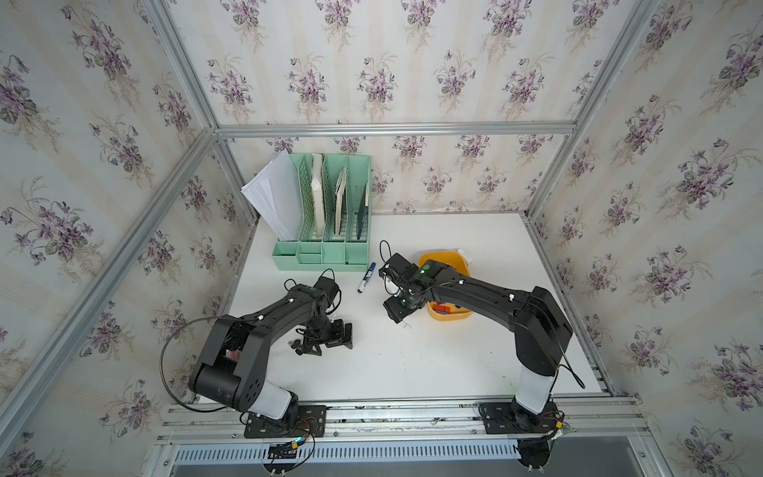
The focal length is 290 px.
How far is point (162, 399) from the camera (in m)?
0.742
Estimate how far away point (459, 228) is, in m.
1.241
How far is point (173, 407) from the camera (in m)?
0.774
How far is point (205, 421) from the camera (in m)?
0.756
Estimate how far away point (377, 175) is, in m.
1.145
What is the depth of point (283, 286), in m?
0.683
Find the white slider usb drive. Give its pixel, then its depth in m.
(380, 355), 0.859 m
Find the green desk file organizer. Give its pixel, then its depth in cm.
(334, 235), 115.0 cm
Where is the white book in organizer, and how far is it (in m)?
(318, 181), 0.945 m
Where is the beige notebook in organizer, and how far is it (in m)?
(341, 183), 1.030 m
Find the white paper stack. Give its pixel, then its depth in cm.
(275, 192), 97.1 cm
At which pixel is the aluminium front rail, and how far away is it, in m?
(610, 417), 0.769 m
